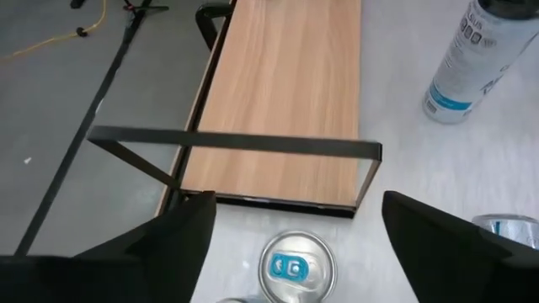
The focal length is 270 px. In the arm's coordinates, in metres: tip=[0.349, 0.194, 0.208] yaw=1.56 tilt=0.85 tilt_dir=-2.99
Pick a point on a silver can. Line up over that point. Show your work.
Silver can: at (517, 227)
Where the gripper would land: (310, 238)
Offset right in the picture ≈ 0.171 m
Offset up in the picture ≈ 0.017 m
Picture right, in the arm's axes = (cos(yaw), sin(yaw)) = (cos(1.56), sin(1.56)) = (0.011, 1.000)
Picture up, in the arm's axes = (-sin(yaw), cos(yaw)) = (-1.000, 0.011)
Move = offset right * picture right + offset up * picture up = 0.171 * (0.011, 1.000) + 0.017 * (-1.000, 0.011) = (-0.015, 0.171) m
Target = tip + move = (0.349, 0.194) + (-0.015, 0.171) = (0.334, 0.365) m
Distance to move = sqrt((-0.015)^2 + 0.171^2) = 0.172 m
Lined up already (within 0.02 m)? 0.172 >= 0.02, so no
